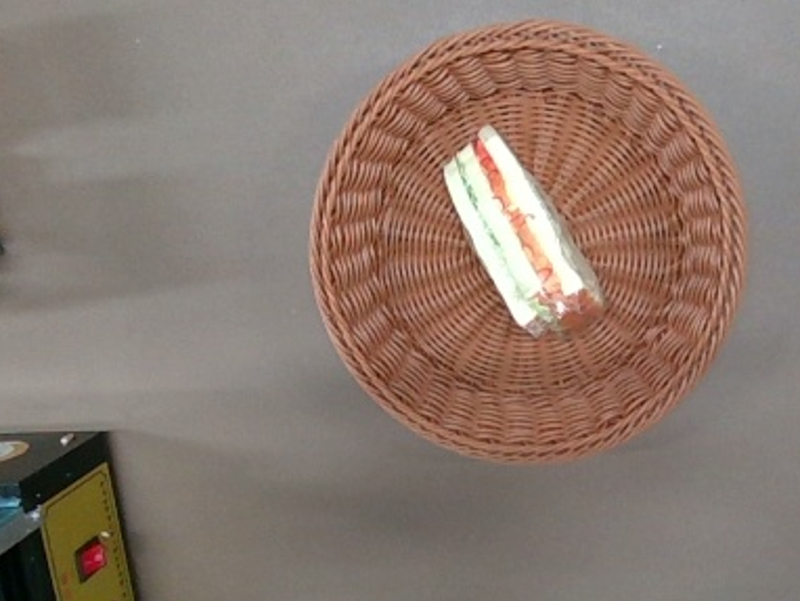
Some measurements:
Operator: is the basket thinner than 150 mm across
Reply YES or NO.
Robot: NO
